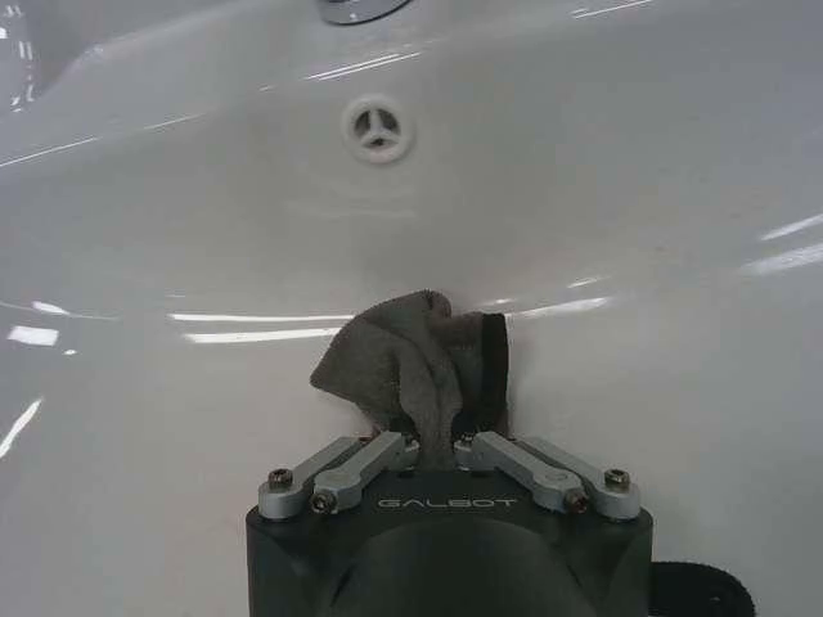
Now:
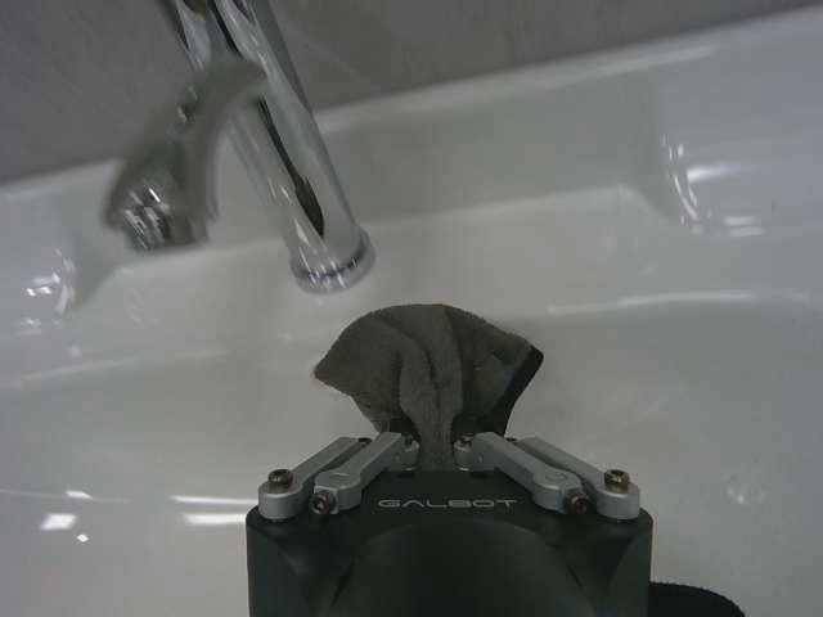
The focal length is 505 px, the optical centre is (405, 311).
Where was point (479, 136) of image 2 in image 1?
out of view
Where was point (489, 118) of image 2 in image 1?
out of view
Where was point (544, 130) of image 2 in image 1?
out of view
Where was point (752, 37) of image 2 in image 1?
out of view
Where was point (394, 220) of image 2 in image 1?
out of view
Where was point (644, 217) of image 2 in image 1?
out of view
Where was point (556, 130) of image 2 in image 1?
out of view
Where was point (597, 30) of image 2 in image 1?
out of view
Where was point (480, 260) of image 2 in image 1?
out of view
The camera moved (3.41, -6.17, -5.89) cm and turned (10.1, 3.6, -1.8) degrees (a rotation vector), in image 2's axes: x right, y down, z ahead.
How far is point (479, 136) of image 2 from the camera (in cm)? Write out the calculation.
Same point in image 1: out of view, so can't triangulate
Depth by eye ~ 27.6 cm
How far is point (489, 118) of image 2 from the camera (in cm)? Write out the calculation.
Same point in image 1: out of view, so can't triangulate
Depth by eye ~ 27.0 cm
